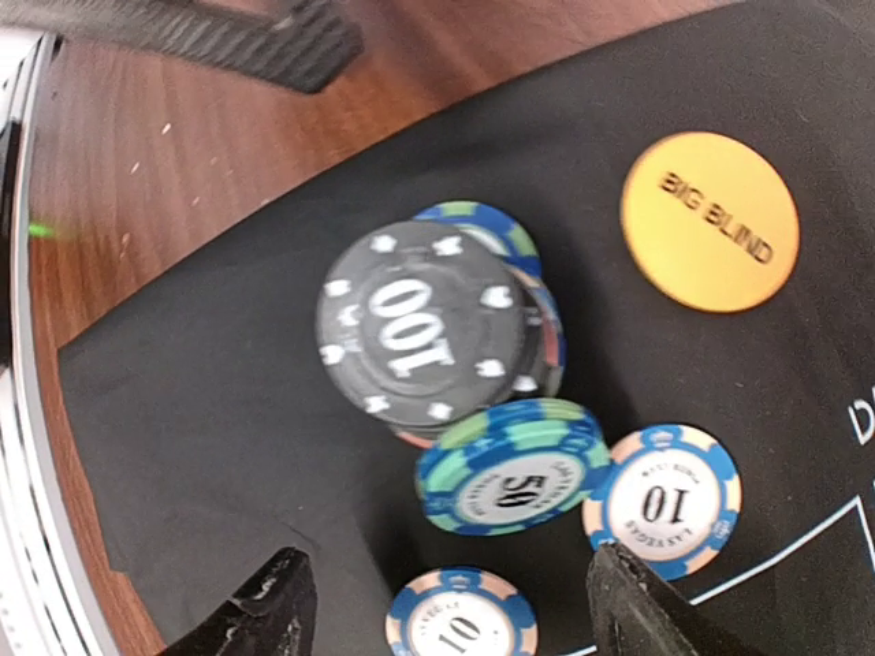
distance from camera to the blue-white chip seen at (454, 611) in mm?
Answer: 104
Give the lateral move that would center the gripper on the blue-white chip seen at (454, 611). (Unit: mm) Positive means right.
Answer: +1
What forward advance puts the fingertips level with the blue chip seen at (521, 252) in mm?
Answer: 46
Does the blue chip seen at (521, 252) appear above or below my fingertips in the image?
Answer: above
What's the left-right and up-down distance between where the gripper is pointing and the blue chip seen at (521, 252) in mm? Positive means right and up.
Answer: (+17, +59)
